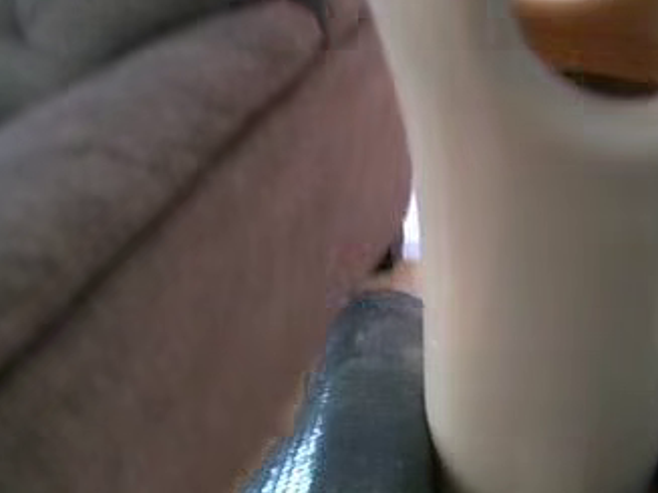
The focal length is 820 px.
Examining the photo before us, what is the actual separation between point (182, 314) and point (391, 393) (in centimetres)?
79.0

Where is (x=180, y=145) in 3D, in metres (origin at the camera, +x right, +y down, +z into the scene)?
(-0.143, -0.098, 0.842)

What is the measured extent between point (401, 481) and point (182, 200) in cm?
79.7

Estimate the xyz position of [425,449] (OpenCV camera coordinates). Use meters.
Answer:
(0.008, 0.016, 0.065)

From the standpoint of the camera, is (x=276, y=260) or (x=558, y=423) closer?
(x=558, y=423)

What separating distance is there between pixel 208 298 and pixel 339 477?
815 mm

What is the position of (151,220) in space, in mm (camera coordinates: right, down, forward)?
(-165, -24, 820)

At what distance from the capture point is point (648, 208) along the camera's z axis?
0.058m

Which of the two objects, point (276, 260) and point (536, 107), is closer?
point (536, 107)

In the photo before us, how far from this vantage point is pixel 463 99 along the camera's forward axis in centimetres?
5.8

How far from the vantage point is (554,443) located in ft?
0.190

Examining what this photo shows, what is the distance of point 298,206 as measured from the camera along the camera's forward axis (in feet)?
3.190

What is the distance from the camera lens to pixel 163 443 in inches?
33.07

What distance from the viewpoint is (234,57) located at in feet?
2.965

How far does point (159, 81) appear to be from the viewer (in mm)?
868

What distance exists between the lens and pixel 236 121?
877 millimetres

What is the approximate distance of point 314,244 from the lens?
1019 mm

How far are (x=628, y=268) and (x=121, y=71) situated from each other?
2.907 ft

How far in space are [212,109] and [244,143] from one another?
50 millimetres
